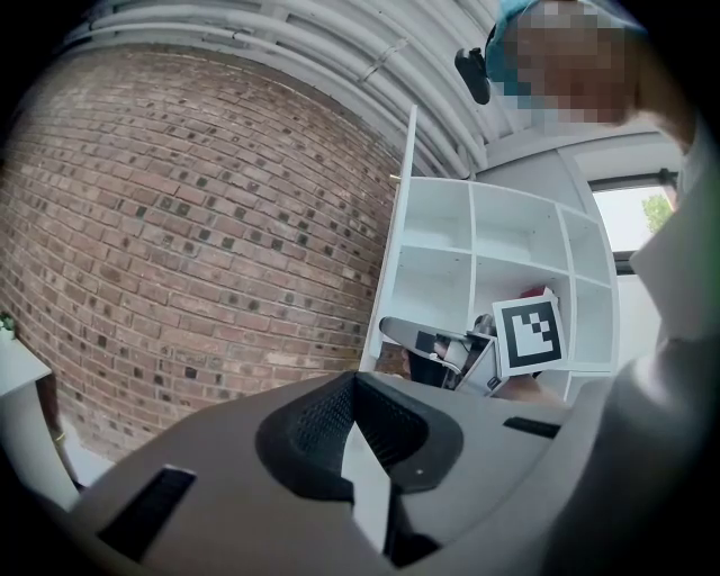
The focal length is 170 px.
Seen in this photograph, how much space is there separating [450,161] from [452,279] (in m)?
0.95

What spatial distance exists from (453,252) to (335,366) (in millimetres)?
659

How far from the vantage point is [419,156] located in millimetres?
1089

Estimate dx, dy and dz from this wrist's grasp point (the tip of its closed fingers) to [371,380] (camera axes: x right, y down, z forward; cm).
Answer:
(0.0, 0.3, -1.7)

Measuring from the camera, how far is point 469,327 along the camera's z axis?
0.43 meters

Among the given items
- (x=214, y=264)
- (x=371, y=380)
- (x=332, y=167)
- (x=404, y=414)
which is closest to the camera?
(x=404, y=414)

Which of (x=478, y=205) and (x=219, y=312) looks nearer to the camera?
(x=219, y=312)

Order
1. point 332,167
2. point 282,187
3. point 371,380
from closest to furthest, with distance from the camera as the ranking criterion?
point 371,380
point 282,187
point 332,167

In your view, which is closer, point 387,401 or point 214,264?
point 387,401

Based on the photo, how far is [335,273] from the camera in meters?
0.73

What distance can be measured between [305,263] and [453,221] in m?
0.74

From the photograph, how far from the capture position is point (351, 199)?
78.9 centimetres

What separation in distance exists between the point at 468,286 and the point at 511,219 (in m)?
0.51

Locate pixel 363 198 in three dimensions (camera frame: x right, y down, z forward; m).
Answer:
(0.029, -0.466, 0.836)

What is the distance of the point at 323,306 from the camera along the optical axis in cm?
69.3

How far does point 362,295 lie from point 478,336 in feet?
2.25

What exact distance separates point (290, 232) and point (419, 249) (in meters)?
0.48

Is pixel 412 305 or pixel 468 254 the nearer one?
pixel 468 254

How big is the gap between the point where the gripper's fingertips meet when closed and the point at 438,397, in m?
0.05

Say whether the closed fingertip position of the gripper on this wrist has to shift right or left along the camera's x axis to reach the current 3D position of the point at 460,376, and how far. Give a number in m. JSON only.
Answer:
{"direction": "right", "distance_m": 0.091}

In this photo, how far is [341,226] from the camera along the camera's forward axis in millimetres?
753

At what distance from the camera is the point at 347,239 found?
768mm

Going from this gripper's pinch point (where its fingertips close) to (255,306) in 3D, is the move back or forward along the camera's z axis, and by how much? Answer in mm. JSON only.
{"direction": "forward", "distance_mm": 435}

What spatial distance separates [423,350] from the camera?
0.16 m

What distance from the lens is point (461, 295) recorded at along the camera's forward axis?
1.766 ft

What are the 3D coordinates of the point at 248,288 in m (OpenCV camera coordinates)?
(-0.384, 0.007, 0.531)

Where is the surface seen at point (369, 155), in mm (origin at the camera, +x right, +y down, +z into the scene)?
(67, -790, 874)
